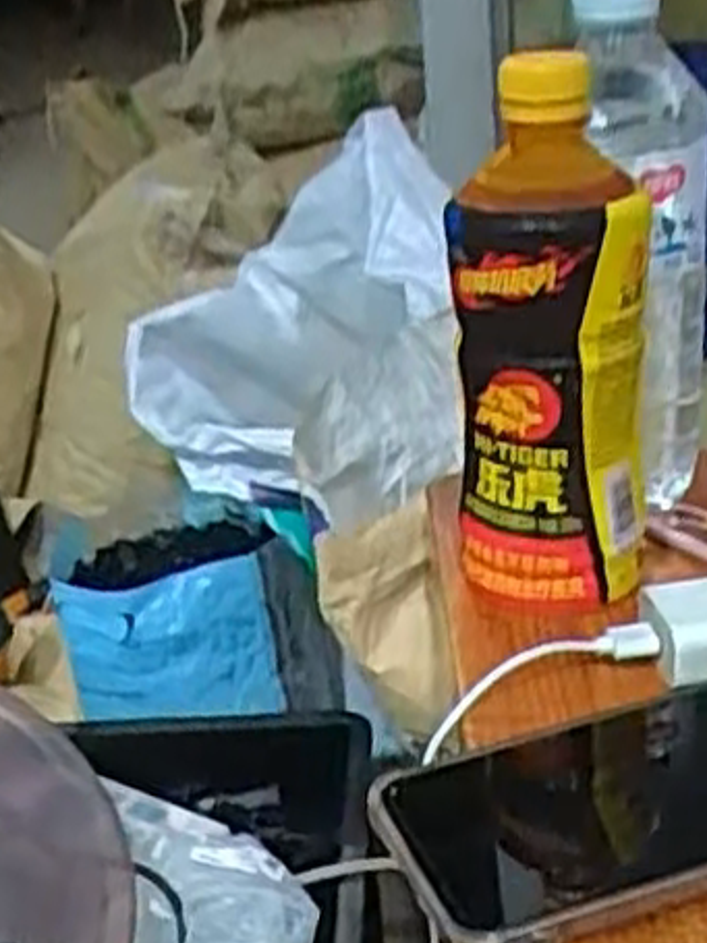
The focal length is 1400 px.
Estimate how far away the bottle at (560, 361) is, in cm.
49.6
